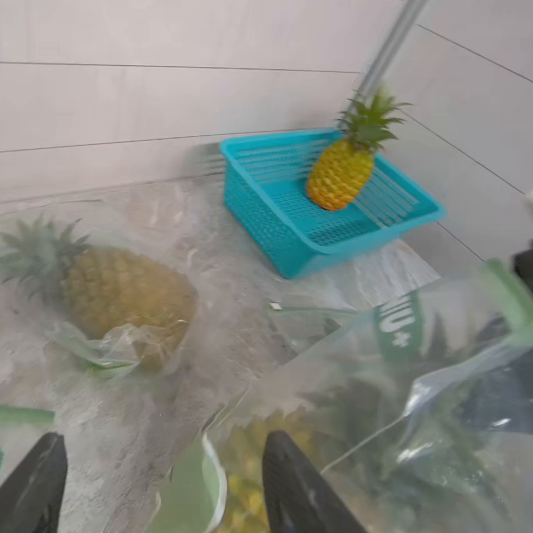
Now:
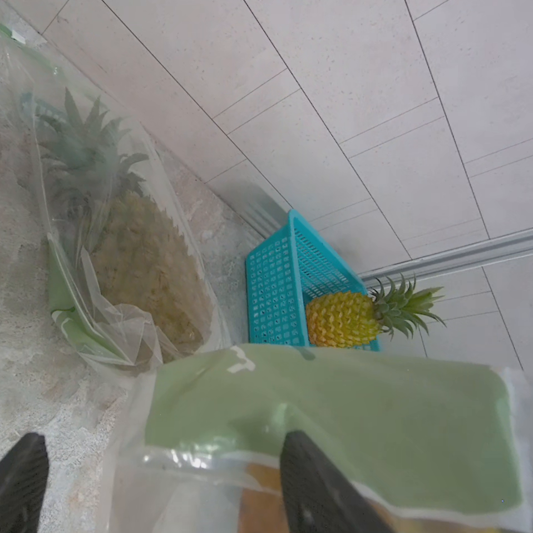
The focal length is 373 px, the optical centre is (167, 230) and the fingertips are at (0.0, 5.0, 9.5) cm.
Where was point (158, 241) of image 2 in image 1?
[110, 271]
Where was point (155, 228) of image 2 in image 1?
[104, 265]
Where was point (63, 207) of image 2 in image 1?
[50, 302]
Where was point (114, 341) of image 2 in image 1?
[119, 359]
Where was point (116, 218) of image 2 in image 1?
[76, 283]
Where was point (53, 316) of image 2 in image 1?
[92, 373]
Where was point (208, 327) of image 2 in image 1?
[184, 293]
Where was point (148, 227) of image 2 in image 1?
[99, 268]
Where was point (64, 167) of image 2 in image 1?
[33, 277]
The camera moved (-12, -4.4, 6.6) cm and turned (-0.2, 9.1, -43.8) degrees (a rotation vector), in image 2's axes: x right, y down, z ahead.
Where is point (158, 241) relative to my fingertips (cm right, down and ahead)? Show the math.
In image 1: (110, 271)
Lens distortion: small
Without the rotation = (110, 271) rotated by (0.2, -9.1, 43.8) degrees = (40, 196)
Disparity in x = 40 - 158 = -118 px
Pixels from centre = 40 - 167 = -127 px
Depth = (focal length × move right - pixels from centre × move ahead) / disparity = (373 × (-12) - (-127) × 6.6) / (-118) = (-4476 - (-838.2)) / (-118) = -3637.8 / (-118) = 30.8 cm
Right of the camera = (x - centre x) × depth / focal length = (158 - 167) × 30.8 / 373 = -0.7 cm
Down from the camera = (y - centre y) × depth / focal length = (241 - 230) × 30.8 / 373 = 0.9 cm
Offset = (right, down, depth) - fingertips = (-0.7, 0.9, 30.8) - (0.0, 5.0, 9.5) = (-0.7, -4.1, 21.3) cm
Would closing now pinch that exact spot? no
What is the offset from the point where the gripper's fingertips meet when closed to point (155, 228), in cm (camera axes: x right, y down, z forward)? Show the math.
In image 1: (104, 265)
Lens distortion: small
Without the rotation = (104, 265) rotated by (0.2, -9.1, 43.8) degrees = (40, 187)
Disparity in x = 40 - 155 = -115 px
Pixels from centre = 40 - 167 = -127 px
Depth = (focal length × move right - pixels from centre × move ahead) / disparity = (373 × (-12) - (-127) × 6.6) / (-115) = (-4476 - (-838.2)) / (-115) = -3637.8 / (-115) = 31.6 cm
Right of the camera = (x - centre x) × depth / focal length = (155 - 167) × 31.6 / 373 = -1.0 cm
Down from the camera = (y - centre y) × depth / focal length = (228 - 230) × 31.6 / 373 = -0.2 cm
Offset = (right, down, depth) - fingertips = (-1.0, -0.2, 31.6) - (0.0, 5.0, 9.5) = (-1.0, -5.2, 22.1) cm
Would closing now pinch that exact spot? no
